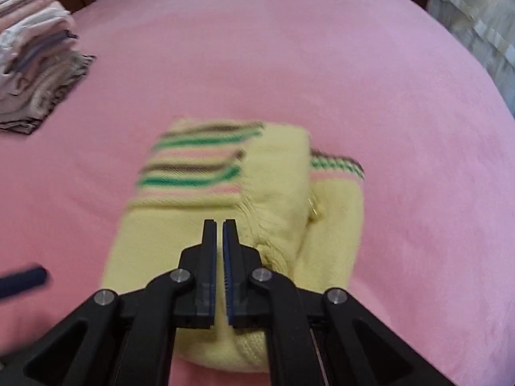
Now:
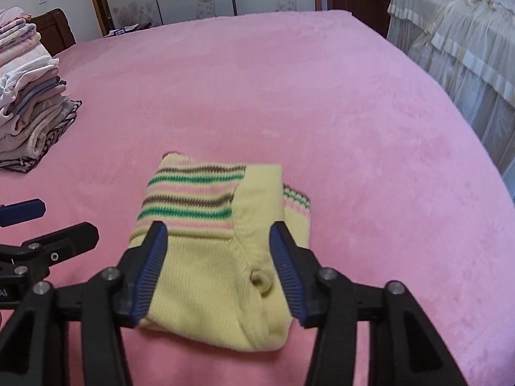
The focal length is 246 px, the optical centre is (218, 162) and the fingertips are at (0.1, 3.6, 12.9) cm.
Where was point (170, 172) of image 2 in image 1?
[172, 137]
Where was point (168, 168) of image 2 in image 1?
[170, 132]
